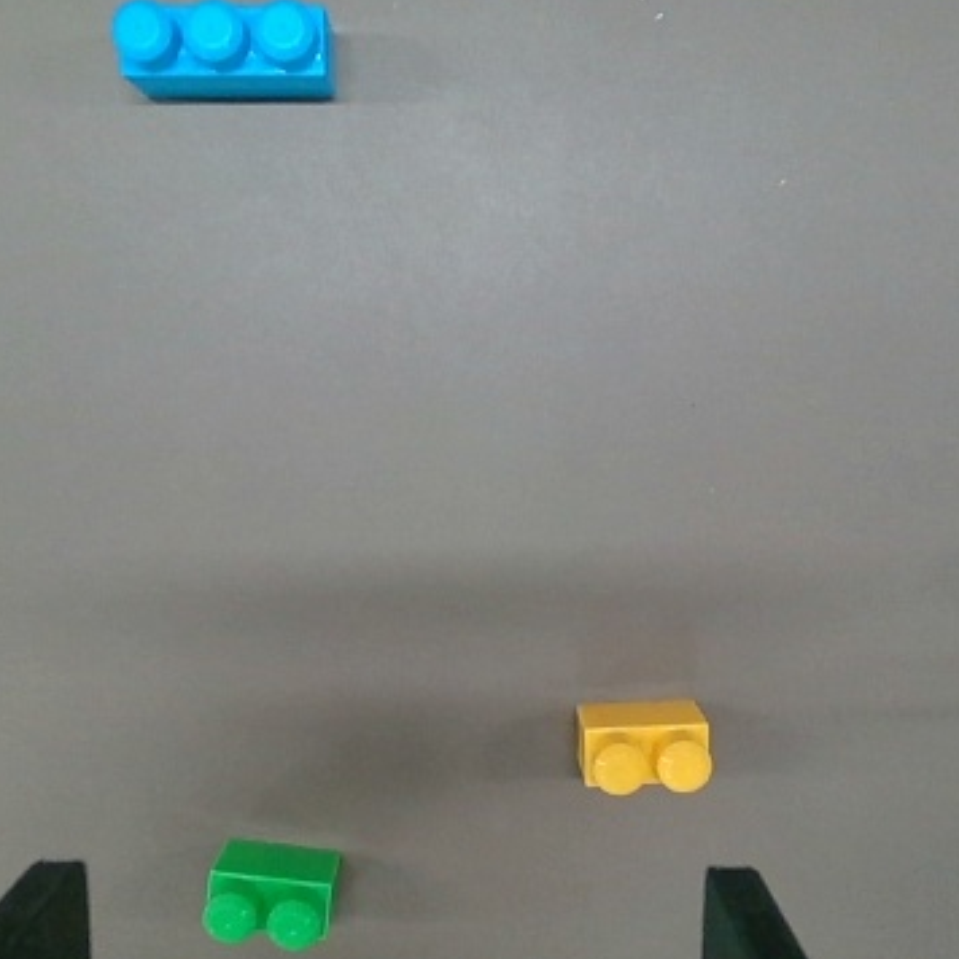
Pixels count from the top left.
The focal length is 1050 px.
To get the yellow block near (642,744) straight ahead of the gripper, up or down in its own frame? down
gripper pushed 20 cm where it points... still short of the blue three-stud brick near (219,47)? yes
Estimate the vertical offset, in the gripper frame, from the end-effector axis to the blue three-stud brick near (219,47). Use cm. 23.5 cm up
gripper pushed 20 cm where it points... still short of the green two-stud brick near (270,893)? yes
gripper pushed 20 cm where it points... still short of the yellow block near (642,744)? yes
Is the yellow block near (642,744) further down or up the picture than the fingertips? up
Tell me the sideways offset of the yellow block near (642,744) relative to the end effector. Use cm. 9.7 cm to the right
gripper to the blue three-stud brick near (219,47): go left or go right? left
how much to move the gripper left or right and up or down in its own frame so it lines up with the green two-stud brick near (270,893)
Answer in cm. 8.9 cm to the left, 17.1 cm down
